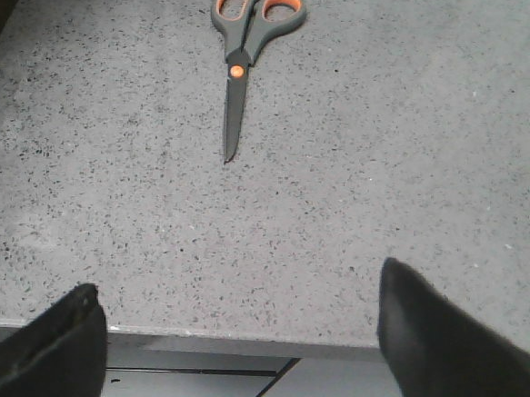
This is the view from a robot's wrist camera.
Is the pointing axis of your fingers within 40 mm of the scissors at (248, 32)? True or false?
False

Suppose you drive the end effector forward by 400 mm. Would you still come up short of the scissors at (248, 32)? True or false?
False

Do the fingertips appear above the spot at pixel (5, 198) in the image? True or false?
False

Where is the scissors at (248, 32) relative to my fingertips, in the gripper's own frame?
Right 5 mm, up 63 mm, forward 297 mm

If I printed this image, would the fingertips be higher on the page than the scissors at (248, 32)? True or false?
False

